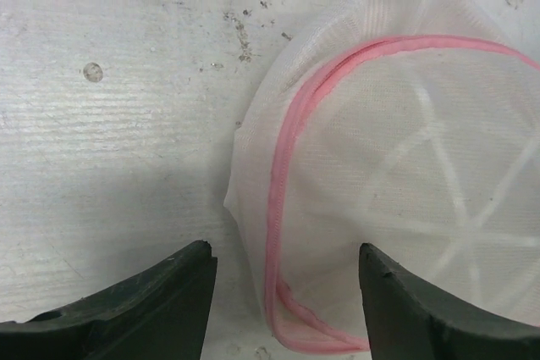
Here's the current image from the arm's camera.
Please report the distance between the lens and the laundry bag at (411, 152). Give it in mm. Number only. 143
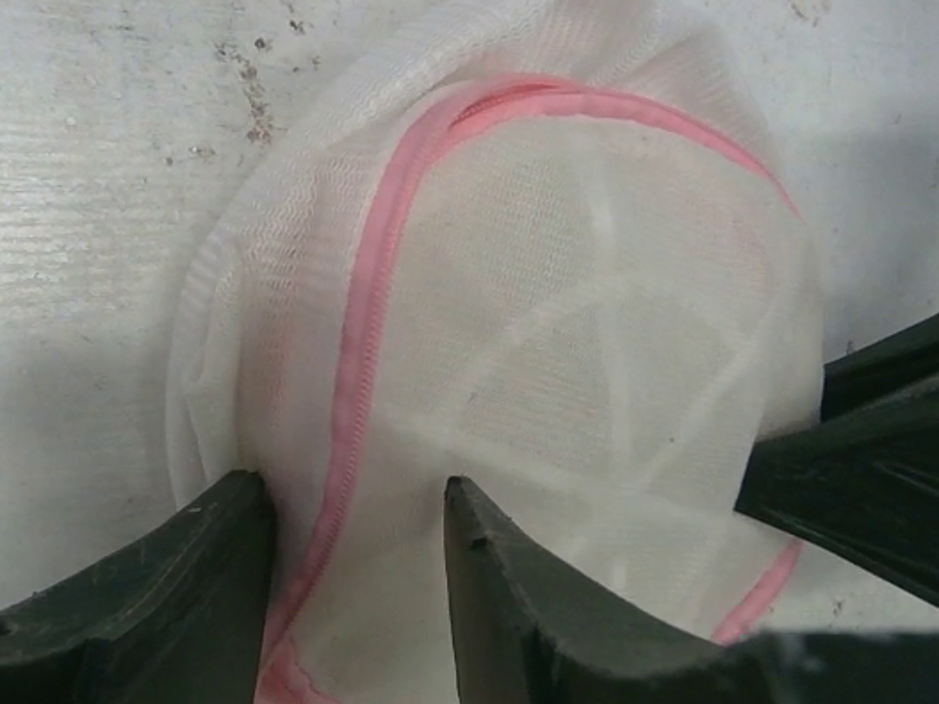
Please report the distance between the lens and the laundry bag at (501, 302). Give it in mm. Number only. 149
